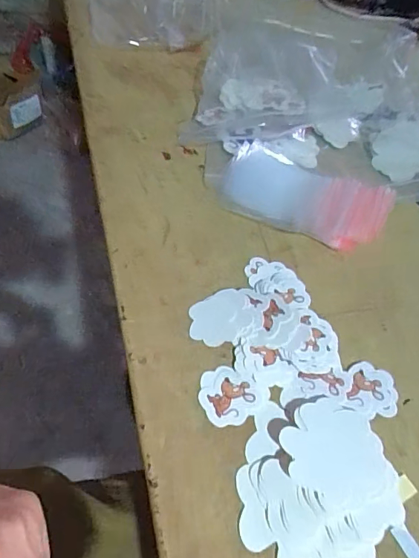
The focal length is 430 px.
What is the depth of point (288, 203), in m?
0.403
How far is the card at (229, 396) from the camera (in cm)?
28.5
